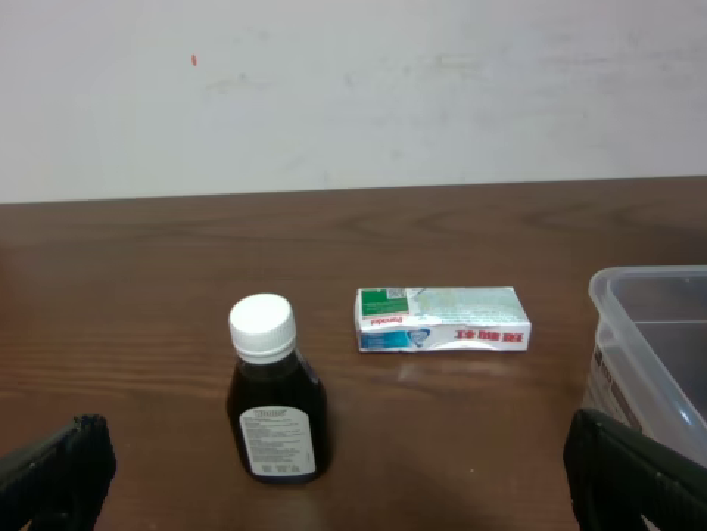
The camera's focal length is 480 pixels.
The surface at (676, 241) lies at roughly 46.6cm from the camera.
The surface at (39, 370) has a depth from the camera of 35.1cm.
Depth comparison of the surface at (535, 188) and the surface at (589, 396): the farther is the surface at (535, 188).
